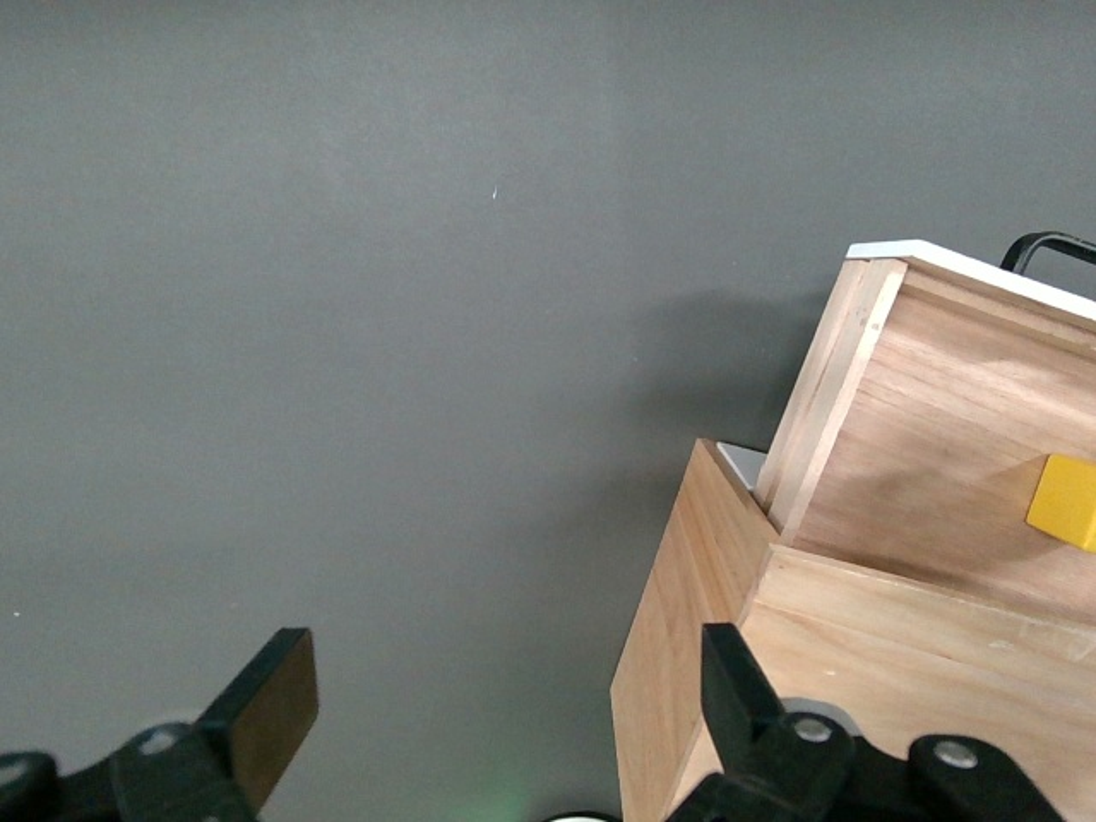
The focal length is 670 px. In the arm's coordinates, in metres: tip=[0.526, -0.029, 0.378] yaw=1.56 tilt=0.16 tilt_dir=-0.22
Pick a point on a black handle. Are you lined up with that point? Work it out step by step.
Black handle: at (1055, 240)
Going straight down, the gripper lands at: (555, 380)
Error right in the picture ≈ 0.286 m
Error up in the picture ≈ 0.102 m
Picture right, in the arm's axes = (cos(yaw), sin(yaw)) = (cos(1.56), sin(1.56)) = (0.011, 1.000)
Picture up, in the arm's axes = (-sin(yaw), cos(yaw)) = (-1.000, 0.011)
Move = error right × picture right + error up × picture up = 0.286 × (0.011, 1.000) + 0.102 × (-1.000, 0.011) = (-0.099, 0.287) m
Target = tip + move = (0.526, -0.029) + (-0.099, 0.287) = (0.427, 0.258) m
Length of the move = √((-0.099)² + 0.287²) = 0.304 m
Lined up (within 0.02 m)? 0.304 ≥ 0.02, so no
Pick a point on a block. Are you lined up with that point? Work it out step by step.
Block: at (1064, 506)
Going straight down, the gripper lands at: (555, 380)
Error right in the picture ≈ 0.313 m
Error up in the picture ≈ -0.056 m
Picture right, in the arm's axes = (cos(yaw), sin(yaw)) = (cos(1.56), sin(1.56)) = (0.011, 1.000)
Picture up, in the arm's axes = (-sin(yaw), cos(yaw)) = (-1.000, 0.011)
Move = error right × picture right + error up × picture up = 0.313 × (0.011, 1.000) + (-0.056) × (-1.000, 0.011) = (0.059, 0.312) m
Target = tip + move = (0.526, -0.029) + (0.059, 0.312) = (0.585, 0.283) m
Length of the move = √(0.059² + 0.312²) = 0.318 m
Lined up (within 0.02 m)? 0.318 ≥ 0.02, so no
